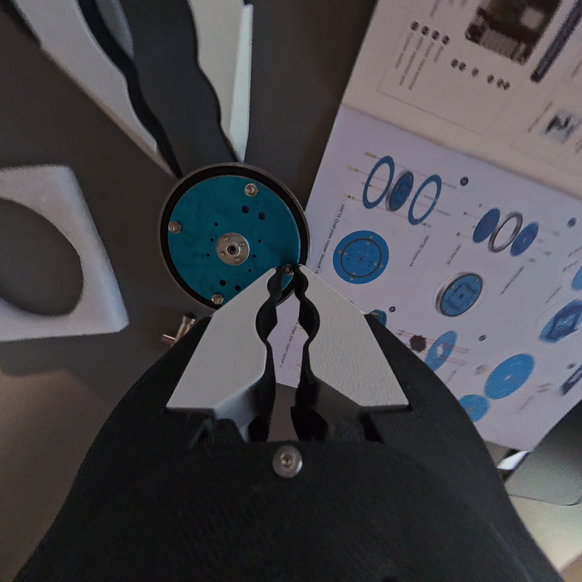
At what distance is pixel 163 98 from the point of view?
144 mm

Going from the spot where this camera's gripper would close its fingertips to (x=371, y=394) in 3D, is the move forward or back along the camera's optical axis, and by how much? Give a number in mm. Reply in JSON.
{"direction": "back", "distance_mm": 86}

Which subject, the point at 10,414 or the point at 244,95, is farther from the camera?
the point at 10,414

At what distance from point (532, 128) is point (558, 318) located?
14.3cm

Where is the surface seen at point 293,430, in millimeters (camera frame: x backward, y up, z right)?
(-242, -139, 3)

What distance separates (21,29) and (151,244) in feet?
0.356

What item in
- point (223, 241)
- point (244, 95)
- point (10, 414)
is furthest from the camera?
point (10, 414)

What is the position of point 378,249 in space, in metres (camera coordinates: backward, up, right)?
(-0.174, 0.030, 0.062)

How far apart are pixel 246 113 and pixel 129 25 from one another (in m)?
0.087

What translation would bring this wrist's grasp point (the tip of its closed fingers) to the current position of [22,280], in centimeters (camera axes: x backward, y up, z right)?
(-3.5, -0.5, -20.5)

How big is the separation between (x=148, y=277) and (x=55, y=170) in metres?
0.082

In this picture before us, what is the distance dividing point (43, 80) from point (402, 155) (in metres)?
0.216

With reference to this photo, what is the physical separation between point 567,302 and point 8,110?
1.306ft

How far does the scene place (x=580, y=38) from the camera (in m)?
0.119

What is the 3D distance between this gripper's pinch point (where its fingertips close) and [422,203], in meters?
0.099

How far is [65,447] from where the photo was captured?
0.257 metres

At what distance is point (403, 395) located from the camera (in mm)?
67

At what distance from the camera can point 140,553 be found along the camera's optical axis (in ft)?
0.129

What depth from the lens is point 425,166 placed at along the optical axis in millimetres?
153

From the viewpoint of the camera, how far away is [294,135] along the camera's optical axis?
0.150m

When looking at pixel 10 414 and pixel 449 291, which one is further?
pixel 10 414

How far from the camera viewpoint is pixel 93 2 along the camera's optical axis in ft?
0.290

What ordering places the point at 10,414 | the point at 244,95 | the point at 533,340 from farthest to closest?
1. the point at 10,414
2. the point at 533,340
3. the point at 244,95

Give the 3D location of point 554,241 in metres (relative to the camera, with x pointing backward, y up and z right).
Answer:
(-0.167, 0.034, 0.181)

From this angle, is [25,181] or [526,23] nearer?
[526,23]

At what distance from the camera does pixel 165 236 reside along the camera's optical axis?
14.9 cm

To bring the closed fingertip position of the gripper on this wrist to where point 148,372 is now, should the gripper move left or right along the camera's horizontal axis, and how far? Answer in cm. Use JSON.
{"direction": "left", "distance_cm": 4.2}
